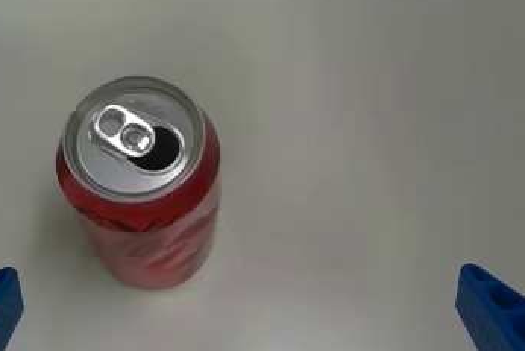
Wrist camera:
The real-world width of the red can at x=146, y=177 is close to 6 centimeters.
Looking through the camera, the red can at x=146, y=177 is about 23 centimeters away.
